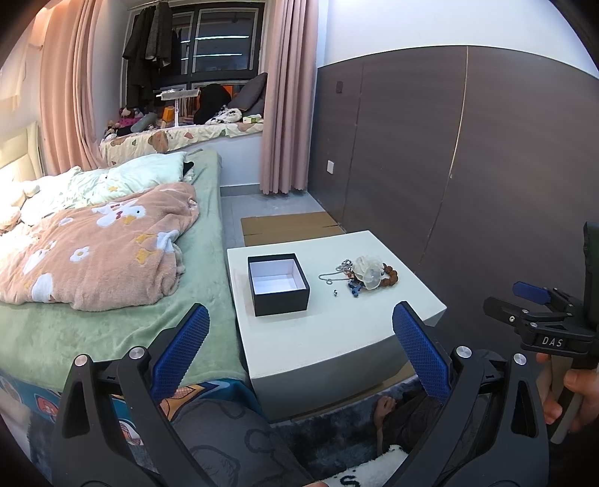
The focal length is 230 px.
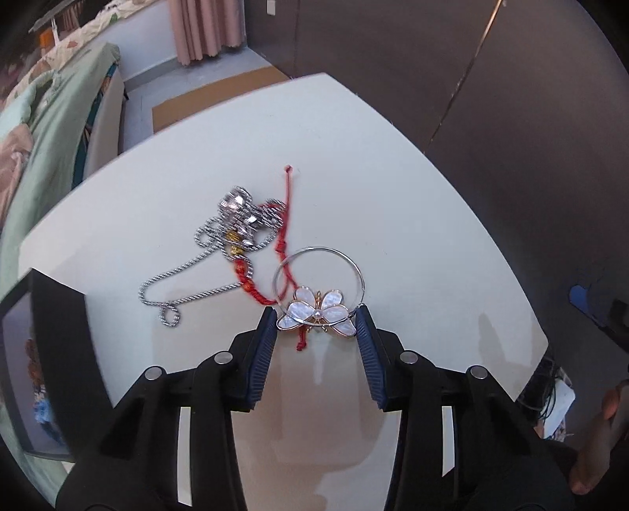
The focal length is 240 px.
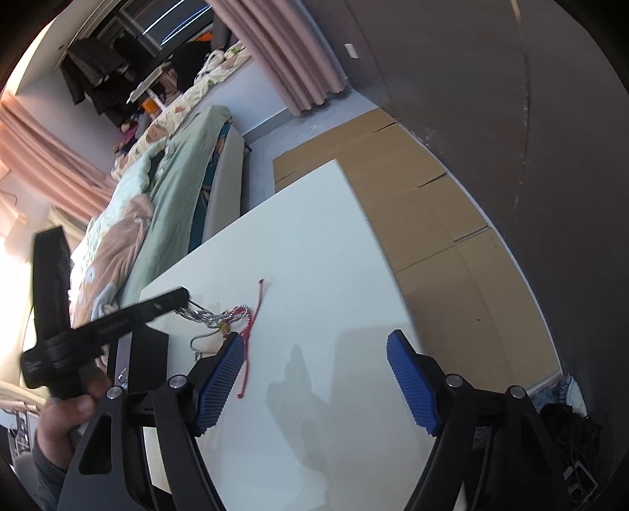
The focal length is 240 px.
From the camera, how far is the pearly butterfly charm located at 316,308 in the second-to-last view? 5.4 inches
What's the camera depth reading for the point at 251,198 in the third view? 47.5 inches
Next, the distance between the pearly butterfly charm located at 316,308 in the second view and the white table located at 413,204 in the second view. 4.1 inches
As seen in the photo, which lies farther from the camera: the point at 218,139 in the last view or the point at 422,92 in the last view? The point at 218,139 in the last view
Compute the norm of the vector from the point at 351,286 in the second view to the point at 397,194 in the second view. 3.1 inches
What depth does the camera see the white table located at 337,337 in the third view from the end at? 15.6 inches
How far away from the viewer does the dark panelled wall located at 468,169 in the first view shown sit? 25.5 inches
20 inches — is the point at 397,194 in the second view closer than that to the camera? Yes
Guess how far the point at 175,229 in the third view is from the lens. 23.4 inches
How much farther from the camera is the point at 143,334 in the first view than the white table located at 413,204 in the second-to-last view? 6.8 inches
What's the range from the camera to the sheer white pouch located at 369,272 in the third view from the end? 19.4 inches
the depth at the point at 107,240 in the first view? 17.7 inches
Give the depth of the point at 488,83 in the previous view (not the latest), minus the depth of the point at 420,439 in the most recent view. 7.2 inches
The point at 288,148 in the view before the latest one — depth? 7.2 inches
